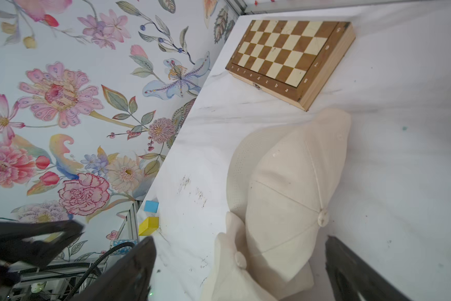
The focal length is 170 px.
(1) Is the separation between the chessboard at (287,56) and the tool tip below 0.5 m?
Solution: Yes
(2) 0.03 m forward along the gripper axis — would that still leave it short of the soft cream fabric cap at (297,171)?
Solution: Yes
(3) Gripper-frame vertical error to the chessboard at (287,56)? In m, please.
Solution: 0.087 m up
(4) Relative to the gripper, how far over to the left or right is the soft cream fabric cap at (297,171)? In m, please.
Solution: 0.055 m to the right
